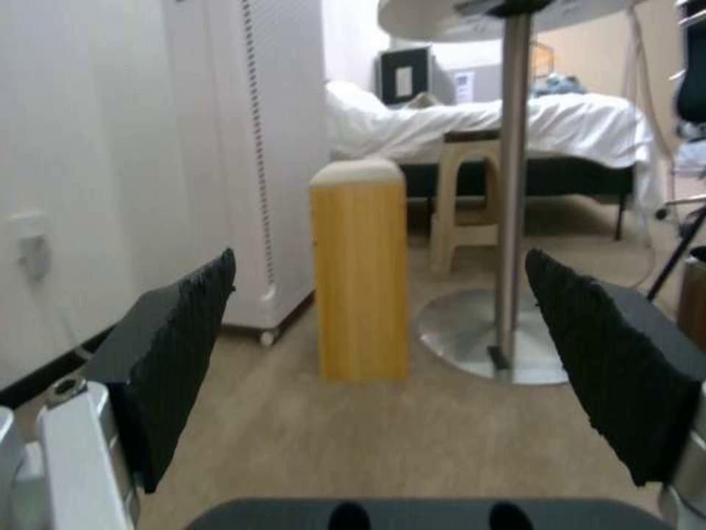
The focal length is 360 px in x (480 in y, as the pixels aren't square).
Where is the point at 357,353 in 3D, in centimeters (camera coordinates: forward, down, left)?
(94.7, 18.6, -0.1)

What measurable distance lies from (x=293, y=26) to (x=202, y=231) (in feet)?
1.911

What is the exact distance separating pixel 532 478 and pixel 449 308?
2.030 ft

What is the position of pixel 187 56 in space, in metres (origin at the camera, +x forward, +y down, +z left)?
(1.020, -0.442, 0.491)

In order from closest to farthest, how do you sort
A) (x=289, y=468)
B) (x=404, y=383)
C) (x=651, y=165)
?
1. (x=289, y=468)
2. (x=404, y=383)
3. (x=651, y=165)

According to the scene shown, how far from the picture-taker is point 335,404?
2.890 feet

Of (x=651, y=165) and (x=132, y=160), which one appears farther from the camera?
(x=651, y=165)

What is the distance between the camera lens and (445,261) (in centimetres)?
160.7

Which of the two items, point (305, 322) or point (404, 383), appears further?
point (305, 322)

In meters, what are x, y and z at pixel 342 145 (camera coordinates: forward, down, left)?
(2.130, -0.516, 0.087)

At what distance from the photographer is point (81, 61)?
1096 millimetres

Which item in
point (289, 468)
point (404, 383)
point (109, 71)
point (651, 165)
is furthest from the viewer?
point (651, 165)

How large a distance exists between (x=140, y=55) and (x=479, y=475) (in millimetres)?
1482

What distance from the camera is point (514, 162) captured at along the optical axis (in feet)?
3.255

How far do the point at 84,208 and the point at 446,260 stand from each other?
136.4 centimetres

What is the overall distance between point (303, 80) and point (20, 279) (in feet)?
3.082

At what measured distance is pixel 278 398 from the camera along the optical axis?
920 millimetres

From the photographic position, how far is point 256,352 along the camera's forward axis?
1119 mm

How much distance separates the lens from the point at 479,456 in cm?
71.4

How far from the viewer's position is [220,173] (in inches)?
41.95

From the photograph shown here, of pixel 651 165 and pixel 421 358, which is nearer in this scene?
pixel 421 358

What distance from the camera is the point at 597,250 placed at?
1707mm

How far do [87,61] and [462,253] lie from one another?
1626 mm
